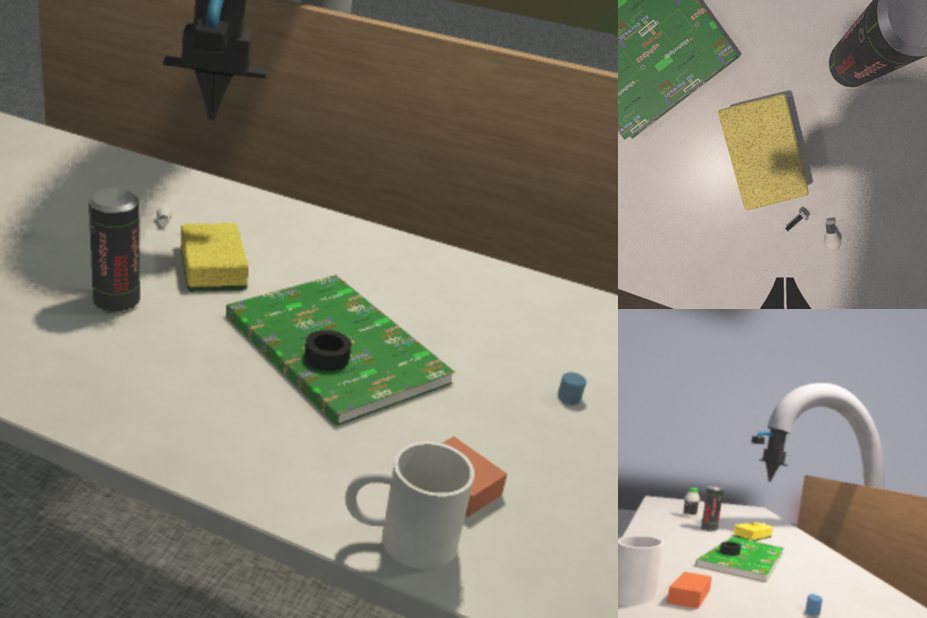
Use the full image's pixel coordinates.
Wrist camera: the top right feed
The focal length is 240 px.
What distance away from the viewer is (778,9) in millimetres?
267

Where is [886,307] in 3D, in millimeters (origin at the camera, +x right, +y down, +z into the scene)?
(147, 197, 310)

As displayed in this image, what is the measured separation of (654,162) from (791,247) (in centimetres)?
19.2

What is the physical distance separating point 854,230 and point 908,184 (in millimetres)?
86

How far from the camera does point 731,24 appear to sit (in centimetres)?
26.8

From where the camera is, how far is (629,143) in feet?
0.93

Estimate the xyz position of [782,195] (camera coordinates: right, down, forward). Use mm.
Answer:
(11, 44, 257)

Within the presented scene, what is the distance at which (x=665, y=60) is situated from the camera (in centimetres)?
25.8

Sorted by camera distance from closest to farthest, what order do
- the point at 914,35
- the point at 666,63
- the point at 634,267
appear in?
the point at 914,35, the point at 666,63, the point at 634,267

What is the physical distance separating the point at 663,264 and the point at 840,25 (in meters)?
0.35

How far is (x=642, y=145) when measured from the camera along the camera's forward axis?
28.4 cm

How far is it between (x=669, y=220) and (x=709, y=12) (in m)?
0.24

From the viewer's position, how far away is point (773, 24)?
26.8cm

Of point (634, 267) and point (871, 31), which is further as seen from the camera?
point (634, 267)

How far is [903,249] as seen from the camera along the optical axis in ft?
0.99

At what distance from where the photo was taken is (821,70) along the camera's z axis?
0.901 feet
